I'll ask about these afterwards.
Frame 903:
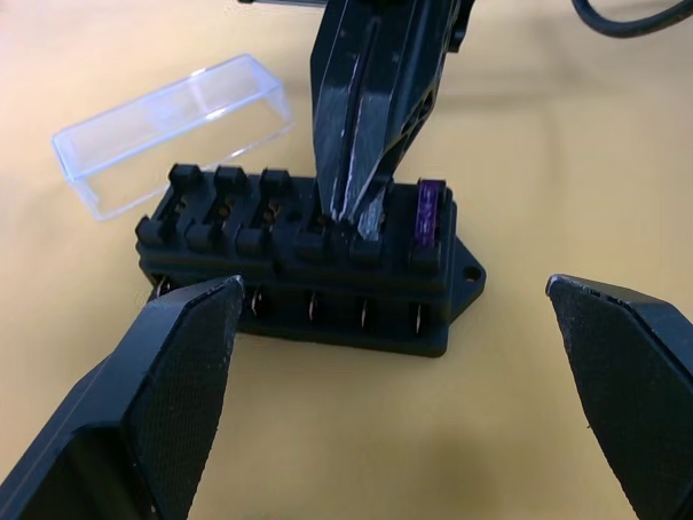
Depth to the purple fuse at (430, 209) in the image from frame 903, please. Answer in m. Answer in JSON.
{"value_m": 0.13}

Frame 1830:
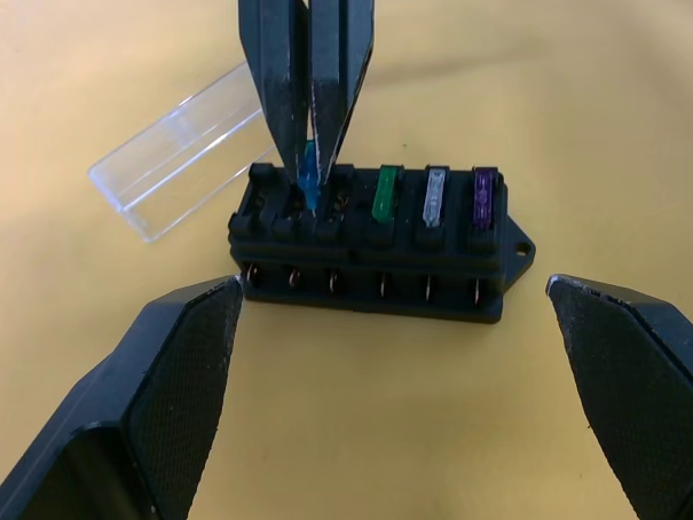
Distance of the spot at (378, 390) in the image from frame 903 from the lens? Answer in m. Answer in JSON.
{"value_m": 0.14}

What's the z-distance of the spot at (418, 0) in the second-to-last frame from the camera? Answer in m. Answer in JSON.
{"value_m": 0.11}

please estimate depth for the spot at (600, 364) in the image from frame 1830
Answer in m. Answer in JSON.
{"value_m": 0.08}

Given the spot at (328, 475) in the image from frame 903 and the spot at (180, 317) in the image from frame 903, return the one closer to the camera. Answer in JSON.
{"value": "spot at (180, 317) in the image from frame 903"}

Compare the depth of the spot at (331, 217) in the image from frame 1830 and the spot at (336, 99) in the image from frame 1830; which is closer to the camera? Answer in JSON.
{"value": "spot at (336, 99) in the image from frame 1830"}

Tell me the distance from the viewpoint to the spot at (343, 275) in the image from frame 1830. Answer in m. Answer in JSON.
{"value_m": 0.16}

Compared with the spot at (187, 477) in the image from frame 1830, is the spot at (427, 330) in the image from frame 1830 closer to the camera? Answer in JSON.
{"value": false}

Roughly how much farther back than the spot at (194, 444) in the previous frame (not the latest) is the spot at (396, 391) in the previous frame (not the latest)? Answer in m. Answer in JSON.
{"value_m": 0.06}

